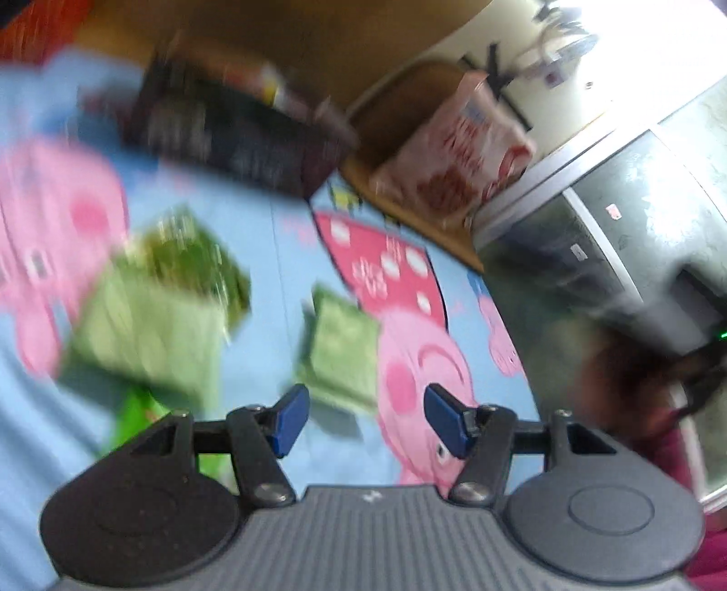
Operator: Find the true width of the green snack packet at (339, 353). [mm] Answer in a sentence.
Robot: The span of the green snack packet at (339, 353) from edge to edge is 55 mm.
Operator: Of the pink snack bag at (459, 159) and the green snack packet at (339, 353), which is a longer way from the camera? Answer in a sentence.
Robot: Comparing the pink snack bag at (459, 159) with the green snack packet at (339, 353), the object at greater depth is the pink snack bag.
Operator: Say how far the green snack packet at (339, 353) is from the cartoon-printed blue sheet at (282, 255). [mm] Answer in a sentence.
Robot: Going straight from the green snack packet at (339, 353) to the cartoon-printed blue sheet at (282, 255) covers 91 mm.
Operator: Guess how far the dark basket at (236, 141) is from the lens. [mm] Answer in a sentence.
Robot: Measured from the camera, the dark basket at (236, 141) is 229 mm away.
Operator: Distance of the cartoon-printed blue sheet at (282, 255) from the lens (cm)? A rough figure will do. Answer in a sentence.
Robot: Relative to the camera, the cartoon-printed blue sheet at (282, 255) sits at a depth of 25 cm.
